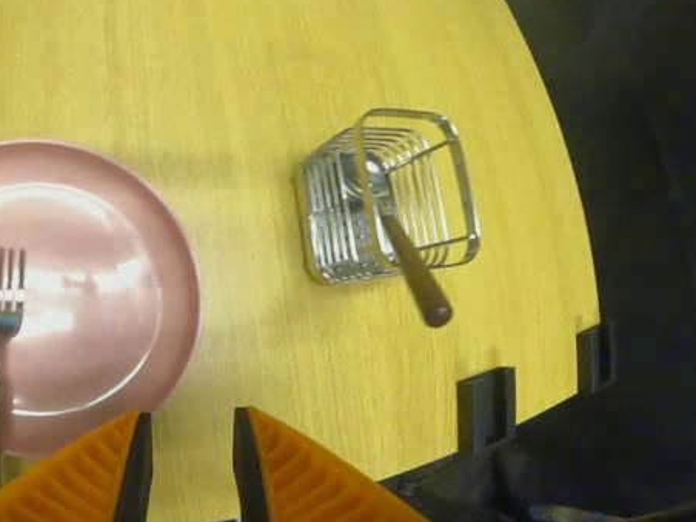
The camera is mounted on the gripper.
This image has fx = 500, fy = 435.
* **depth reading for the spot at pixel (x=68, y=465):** 9.6 cm
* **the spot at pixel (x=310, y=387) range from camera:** 33.9 cm
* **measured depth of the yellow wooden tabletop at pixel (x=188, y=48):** 32.8 cm
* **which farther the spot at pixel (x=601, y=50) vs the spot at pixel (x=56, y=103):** the spot at pixel (x=601, y=50)
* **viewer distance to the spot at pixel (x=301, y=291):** 34.5 cm
